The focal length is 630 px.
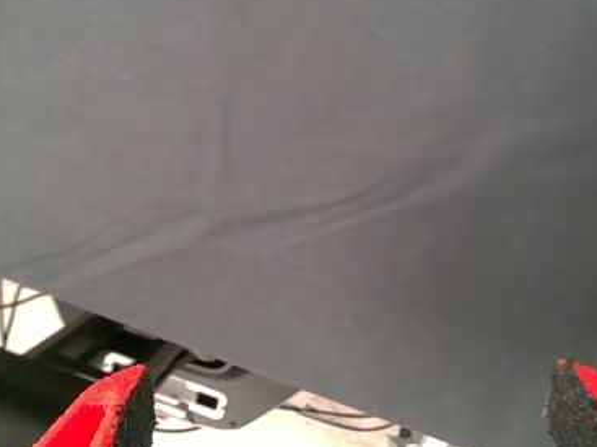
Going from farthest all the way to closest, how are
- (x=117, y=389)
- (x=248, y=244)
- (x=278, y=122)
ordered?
(x=248, y=244)
(x=278, y=122)
(x=117, y=389)

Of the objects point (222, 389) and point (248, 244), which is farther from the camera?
point (222, 389)

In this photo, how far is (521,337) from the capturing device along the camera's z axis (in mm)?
219

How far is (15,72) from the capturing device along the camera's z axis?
22.0 cm

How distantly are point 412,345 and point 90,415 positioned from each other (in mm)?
165

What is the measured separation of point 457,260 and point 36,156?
0.16 m

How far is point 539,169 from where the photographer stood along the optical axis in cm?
19.5

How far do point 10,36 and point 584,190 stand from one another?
19.7 centimetres

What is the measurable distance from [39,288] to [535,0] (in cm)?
21.1

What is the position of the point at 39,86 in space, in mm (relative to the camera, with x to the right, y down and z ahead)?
(-91, -48, 221)

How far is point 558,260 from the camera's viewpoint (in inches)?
8.08

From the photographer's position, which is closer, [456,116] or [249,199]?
[456,116]

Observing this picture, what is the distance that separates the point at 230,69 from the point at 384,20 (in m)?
0.05

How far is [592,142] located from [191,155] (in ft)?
0.42

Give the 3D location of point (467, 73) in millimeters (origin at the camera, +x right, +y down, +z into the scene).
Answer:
(51, -45, 189)

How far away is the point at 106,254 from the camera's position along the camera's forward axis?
0.24 m

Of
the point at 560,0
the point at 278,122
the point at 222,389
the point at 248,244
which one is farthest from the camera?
the point at 222,389

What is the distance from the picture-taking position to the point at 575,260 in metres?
0.20

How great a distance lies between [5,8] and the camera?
0.694 feet

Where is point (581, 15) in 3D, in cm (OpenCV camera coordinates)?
(7.9, -5.8, 17.5)

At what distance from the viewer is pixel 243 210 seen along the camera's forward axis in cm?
22.4

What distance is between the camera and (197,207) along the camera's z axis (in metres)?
0.23

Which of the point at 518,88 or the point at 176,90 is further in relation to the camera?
the point at 176,90
